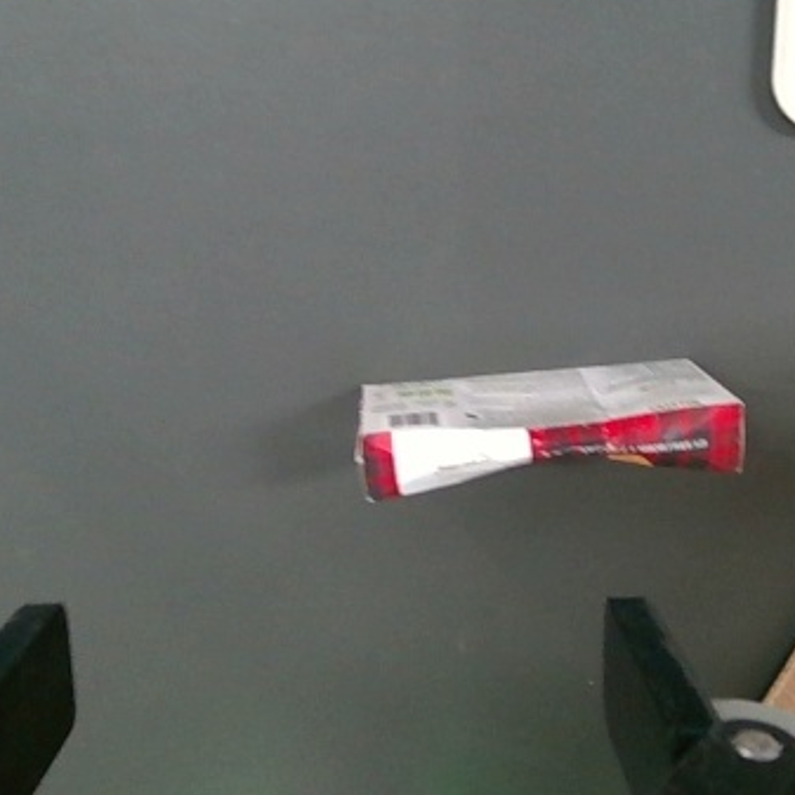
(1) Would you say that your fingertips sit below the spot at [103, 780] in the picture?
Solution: no
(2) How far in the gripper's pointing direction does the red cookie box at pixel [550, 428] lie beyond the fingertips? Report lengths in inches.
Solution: 13.0 inches
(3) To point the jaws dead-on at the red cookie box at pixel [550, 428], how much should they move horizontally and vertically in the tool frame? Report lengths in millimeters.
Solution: right by 97 millimeters, down by 64 millimeters
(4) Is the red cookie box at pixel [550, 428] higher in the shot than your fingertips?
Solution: yes
